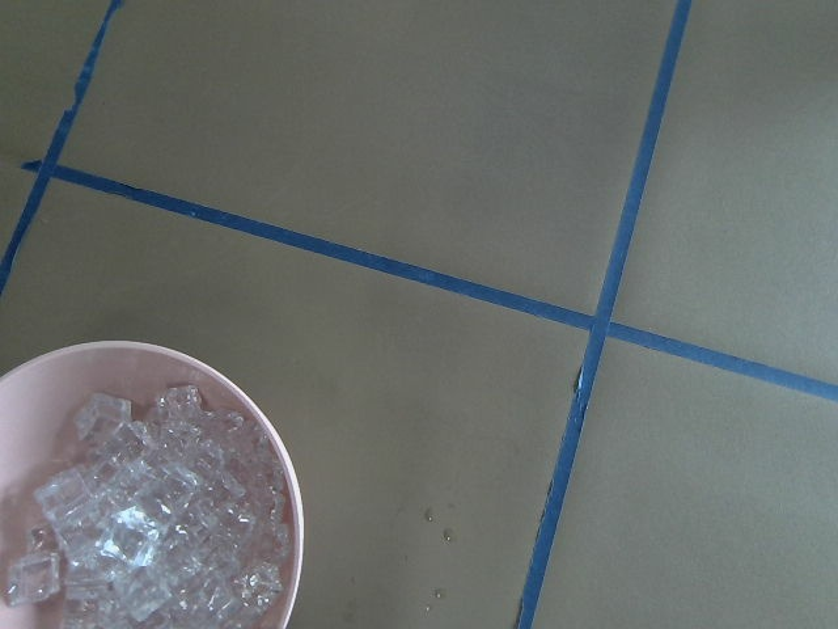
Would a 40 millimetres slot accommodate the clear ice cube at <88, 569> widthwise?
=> yes
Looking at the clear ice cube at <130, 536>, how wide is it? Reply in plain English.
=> The real-world width of the clear ice cube at <130, 536> is close to 31 millimetres.
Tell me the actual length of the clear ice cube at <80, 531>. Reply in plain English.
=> End to end, the clear ice cube at <80, 531> spans about 32 millimetres.
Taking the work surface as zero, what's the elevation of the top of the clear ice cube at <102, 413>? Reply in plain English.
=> Measured up from the work surface, the highest point of the clear ice cube at <102, 413> is at 42 millimetres.
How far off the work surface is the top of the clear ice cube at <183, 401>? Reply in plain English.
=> Measured up from the work surface, the highest point of the clear ice cube at <183, 401> is at 39 millimetres.
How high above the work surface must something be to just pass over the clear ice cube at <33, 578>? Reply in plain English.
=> Measured up from the work surface, the highest point of the clear ice cube at <33, 578> is at 47 millimetres.
